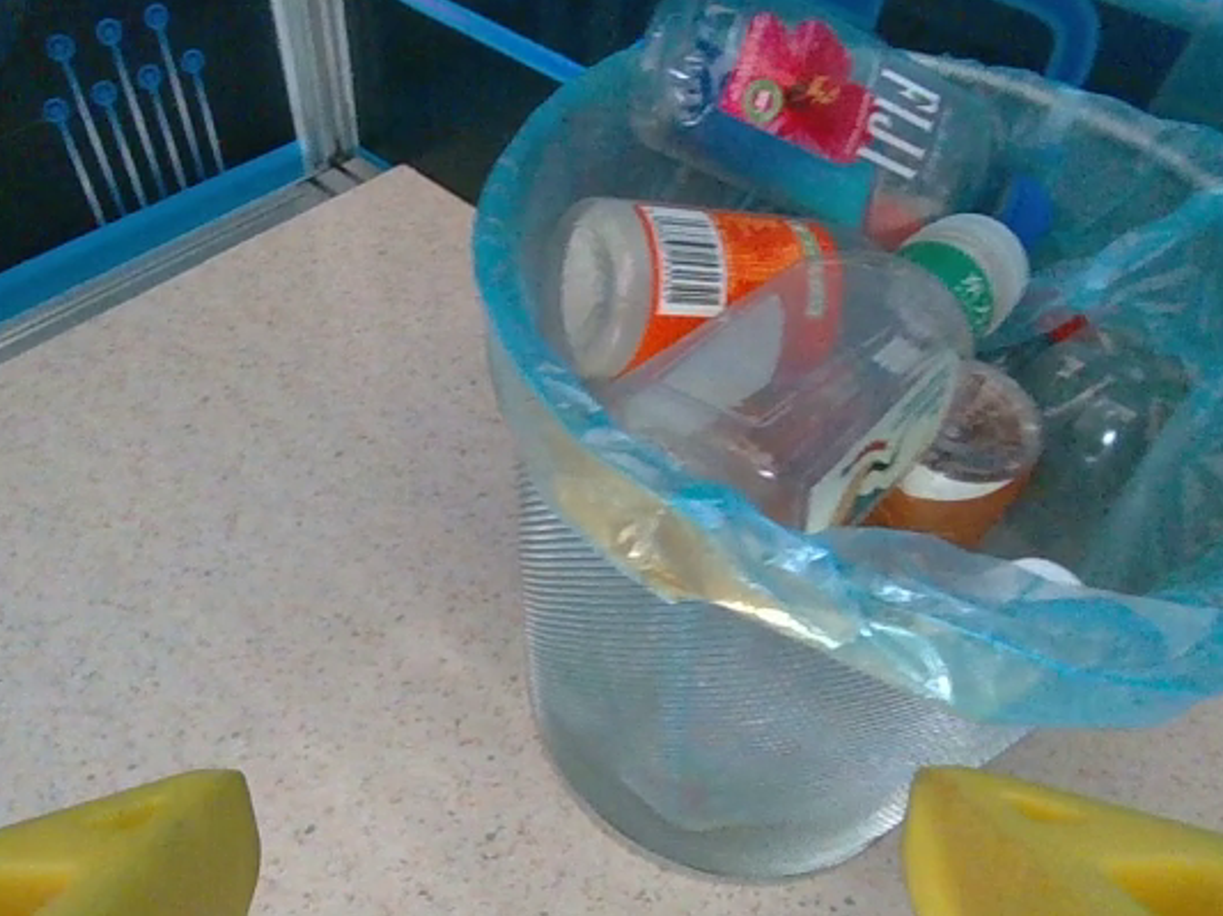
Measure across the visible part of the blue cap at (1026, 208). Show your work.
Actual size ≈ 2.2 cm
Opposite edges: (1006, 188), (1048, 230)
Apparent size = √((1048 − 1006)² + (230 − 188)²) = 59 px
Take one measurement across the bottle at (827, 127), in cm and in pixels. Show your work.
Actual size ≈ 16.4 cm
Opposite edges: (649, 28), (1034, 243)
Apparent size = √((1034 − 649)² + (243 − 28)²) = 441 px
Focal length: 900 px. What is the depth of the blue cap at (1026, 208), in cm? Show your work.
Distance from the camera = focal length × actual size / apparent size = 900 × 2.2 / 59 = 33.6 cm
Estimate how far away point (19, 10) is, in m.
0.580
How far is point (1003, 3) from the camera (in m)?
0.400
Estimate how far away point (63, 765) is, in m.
0.434
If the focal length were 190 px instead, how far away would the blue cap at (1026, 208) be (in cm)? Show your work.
Distance from the camera = focal length × actual size / apparent size = 190 × 2.2 / 59 = 7.1 cm
